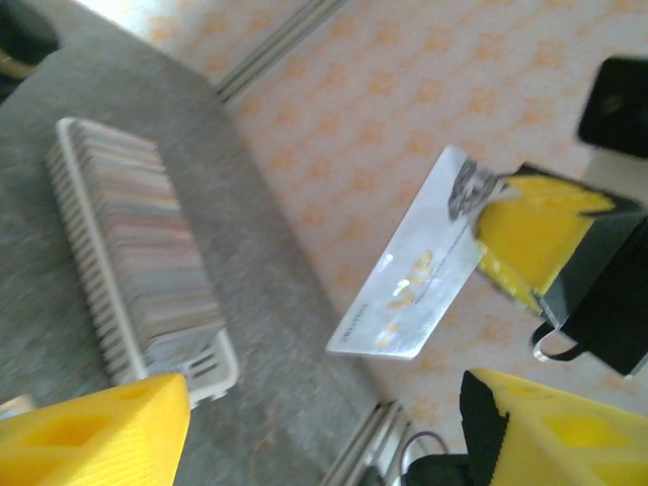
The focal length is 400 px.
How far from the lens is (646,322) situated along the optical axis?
0.166 meters

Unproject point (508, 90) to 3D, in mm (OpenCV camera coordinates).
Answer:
(325, -263, 678)

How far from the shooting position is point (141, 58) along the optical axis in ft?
2.049

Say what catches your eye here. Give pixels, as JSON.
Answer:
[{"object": "clear ribbed case", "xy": [141, 253]}]

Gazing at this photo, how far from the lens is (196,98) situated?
72.1 cm

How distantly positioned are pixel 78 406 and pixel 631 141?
0.762 feet

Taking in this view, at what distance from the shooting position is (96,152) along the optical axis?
337mm

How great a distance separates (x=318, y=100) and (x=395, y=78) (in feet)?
0.521

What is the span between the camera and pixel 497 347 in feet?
2.246

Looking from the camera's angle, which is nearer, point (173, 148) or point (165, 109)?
point (173, 148)

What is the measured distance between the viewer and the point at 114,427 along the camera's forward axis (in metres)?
0.067

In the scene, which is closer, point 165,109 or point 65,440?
point 65,440

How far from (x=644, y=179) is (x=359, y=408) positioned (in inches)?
20.18

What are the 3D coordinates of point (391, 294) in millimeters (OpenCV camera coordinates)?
(27, 19, 151)

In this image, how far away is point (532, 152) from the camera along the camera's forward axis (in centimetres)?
66.4

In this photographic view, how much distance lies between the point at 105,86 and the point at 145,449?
54.5 centimetres

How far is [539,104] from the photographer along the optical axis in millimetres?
660

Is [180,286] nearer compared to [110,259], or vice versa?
[110,259]
